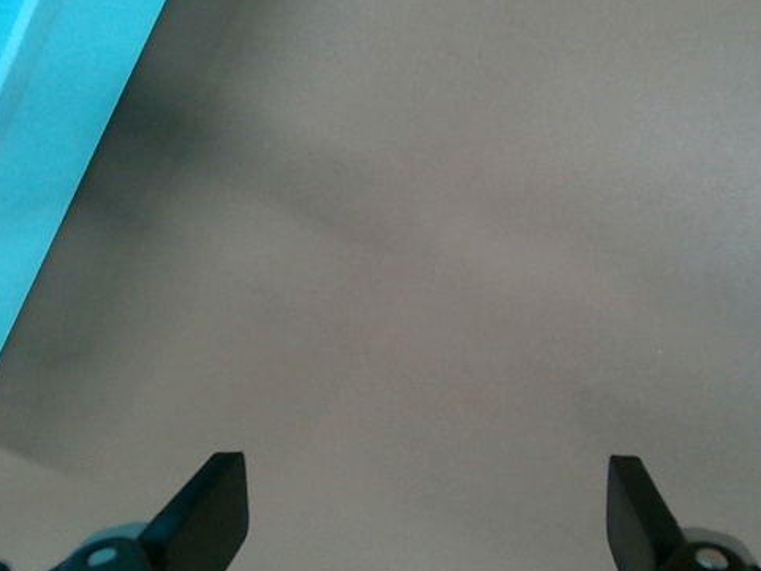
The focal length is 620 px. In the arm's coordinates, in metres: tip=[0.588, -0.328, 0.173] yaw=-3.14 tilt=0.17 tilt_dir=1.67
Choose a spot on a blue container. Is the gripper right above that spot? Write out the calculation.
Blue container: at (54, 18)
Spot straight below the gripper: (440, 290)
Gap right in the picture ≈ -0.131 m
Gap up in the picture ≈ 0.131 m
Picture right, in the arm's axes = (cos(yaw), sin(yaw)) = (cos(-3.14), sin(-3.14)) = (-1.000, -0.002)
Picture up, in the arm's axes = (-sin(yaw), cos(yaw)) = (0.002, -1.000)
Move = gap right * picture right + gap up * picture up = -0.131 * (-1.000, -0.002) + 0.131 * (0.002, -1.000) = (0.131, -0.131) m
New position = tip + move = (0.588, -0.328) + (0.131, -0.131) = (0.719, -0.459) m
Length of the move = sqrt(0.131^2 + (-0.131)^2) = 0.185 m
Lined up (within 0.02 m)? 0.185 >= 0.02, so no
